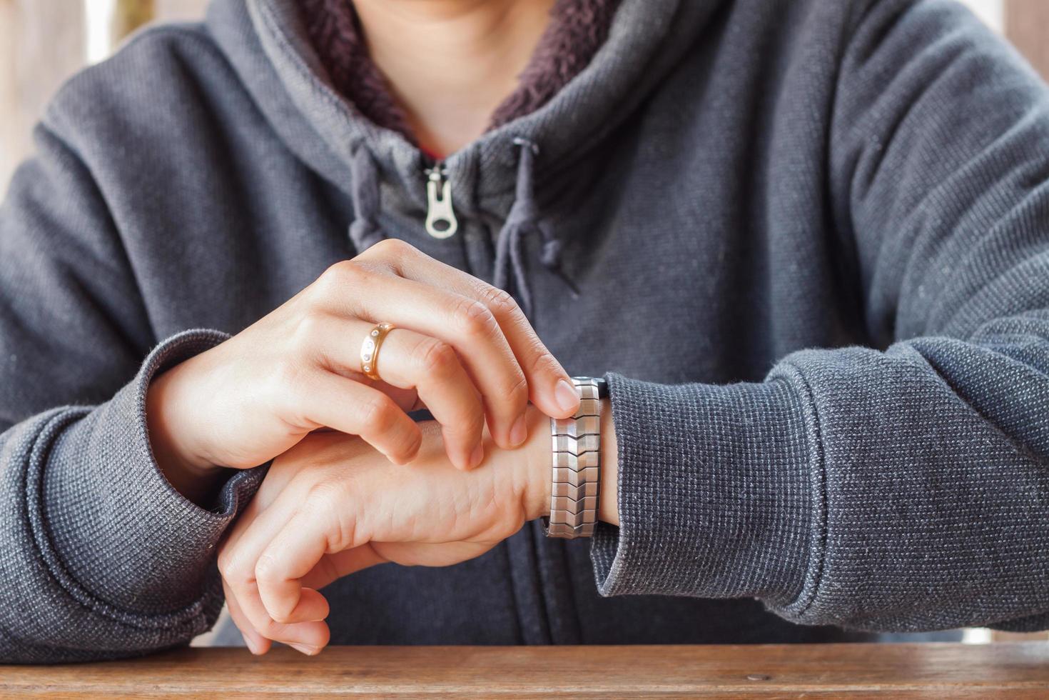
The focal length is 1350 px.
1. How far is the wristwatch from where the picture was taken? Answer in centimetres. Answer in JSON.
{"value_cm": 51.2}
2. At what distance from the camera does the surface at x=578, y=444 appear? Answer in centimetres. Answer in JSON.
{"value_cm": 51.3}
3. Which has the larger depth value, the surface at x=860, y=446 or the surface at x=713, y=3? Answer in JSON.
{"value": "surface at x=713, y=3"}
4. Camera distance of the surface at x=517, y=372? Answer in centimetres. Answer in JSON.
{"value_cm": 49.8}
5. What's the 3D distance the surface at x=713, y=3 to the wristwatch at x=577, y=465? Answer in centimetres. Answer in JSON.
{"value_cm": 31.6}
